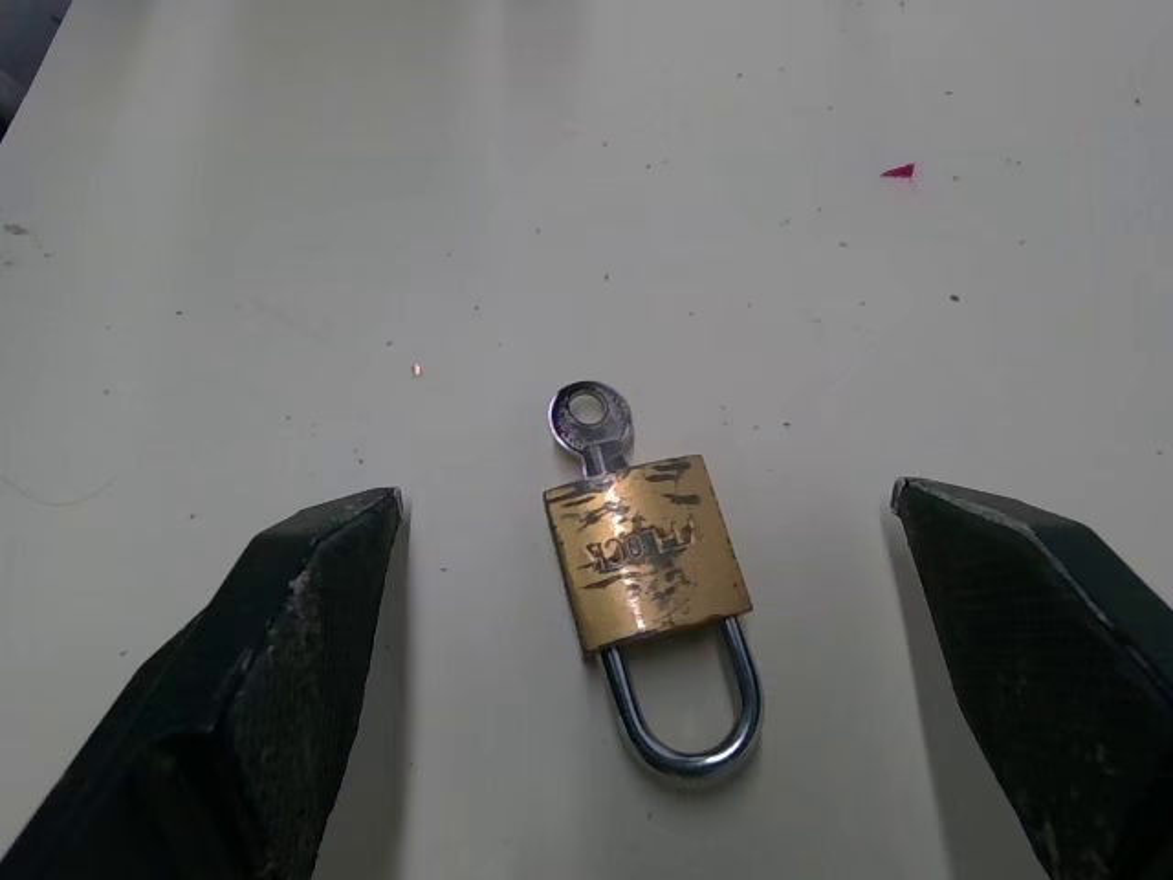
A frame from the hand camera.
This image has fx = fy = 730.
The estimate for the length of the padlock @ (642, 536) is 5.8 centimetres.
